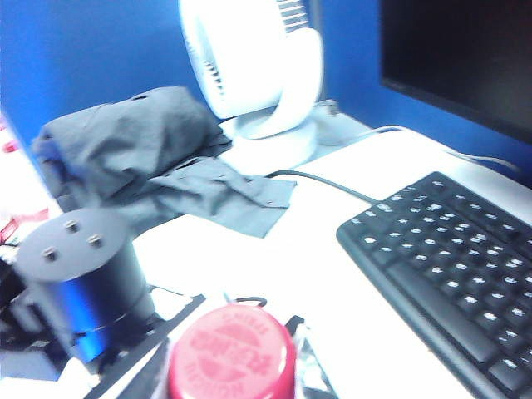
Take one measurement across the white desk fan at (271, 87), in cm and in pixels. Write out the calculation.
Real span ≈ 19.5 cm
Edges: (200, 87), (321, 87)
Span in pixels = 321 − 200 = 121 px
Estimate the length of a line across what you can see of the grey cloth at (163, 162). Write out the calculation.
Real span ≈ 19.3 cm
Edges: (162, 222), (165, 87)
Span in pixels = √((165 − 162)² + (222 − 87)²) = 135 px
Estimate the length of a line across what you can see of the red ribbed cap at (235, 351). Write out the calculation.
Real span ≈ 2.7 cm
Edges: (173, 351), (295, 351)
Span in pixels = 295 − 173 = 122 px
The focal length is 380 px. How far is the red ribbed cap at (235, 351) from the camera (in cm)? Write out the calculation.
Distance = focal length × real span ÷ span in pixels = 380 × 2.7 ÷ 122 = 8.4 cm
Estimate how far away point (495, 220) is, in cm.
36.5
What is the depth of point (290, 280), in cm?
39.3
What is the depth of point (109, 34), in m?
0.552
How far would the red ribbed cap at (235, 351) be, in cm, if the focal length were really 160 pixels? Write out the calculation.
Distance = focal length × real span ÷ span in pixels = 160 × 2.7 ÷ 122 = 3.5 cm
